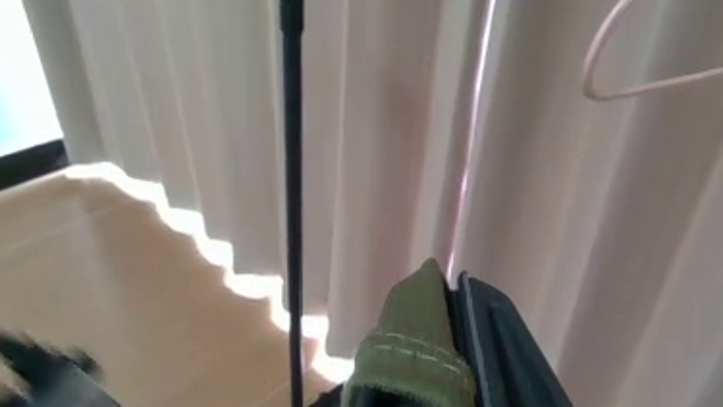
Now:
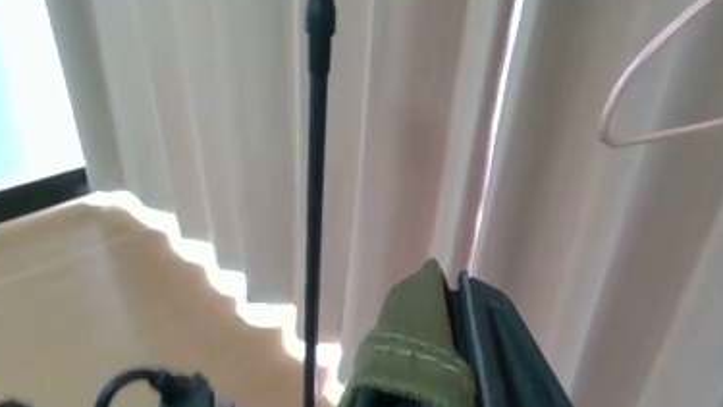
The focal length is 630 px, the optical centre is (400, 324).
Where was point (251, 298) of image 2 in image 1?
[239, 268]
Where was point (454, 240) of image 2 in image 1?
[439, 206]
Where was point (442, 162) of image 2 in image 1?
[425, 125]
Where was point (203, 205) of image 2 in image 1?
[189, 174]
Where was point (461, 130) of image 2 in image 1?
[444, 90]
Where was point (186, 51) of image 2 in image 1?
[157, 12]
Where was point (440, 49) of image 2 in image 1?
[419, 3]
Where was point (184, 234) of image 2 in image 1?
[171, 204]
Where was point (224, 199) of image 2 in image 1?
[205, 168]
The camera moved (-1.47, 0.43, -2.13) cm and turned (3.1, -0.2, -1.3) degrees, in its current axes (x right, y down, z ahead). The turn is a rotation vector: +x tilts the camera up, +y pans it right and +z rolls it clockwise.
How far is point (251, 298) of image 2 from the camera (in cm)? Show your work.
In image 1: (239, 268)
Lens distortion: small
Without the rotation = (239, 268) rotated by (-3.1, 0.2, 1.3) degrees = (243, 299)
Parallax in x = 243 − 251 = -8 px, too small to triangulate
Depth by eye ≈ 132.4 cm
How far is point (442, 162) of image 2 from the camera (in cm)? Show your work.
In image 1: (425, 125)
Lens distortion: small
Without the rotation = (425, 125) rotated by (-3.1, 0.2, 1.3) degrees = (431, 162)
Parallax in x = 431 − 442 = -11 px
Pixels from centre = 431 − 400 = 31 px
Depth = (focal length × move right − pixels from centre × move ahead) / parallax = (630 × (-1.47) − 31 × (-2.13)) / (-11) = (-926.1 − (-66.03)) / (-11) = -860.07 / (-11) = 78.2 cm
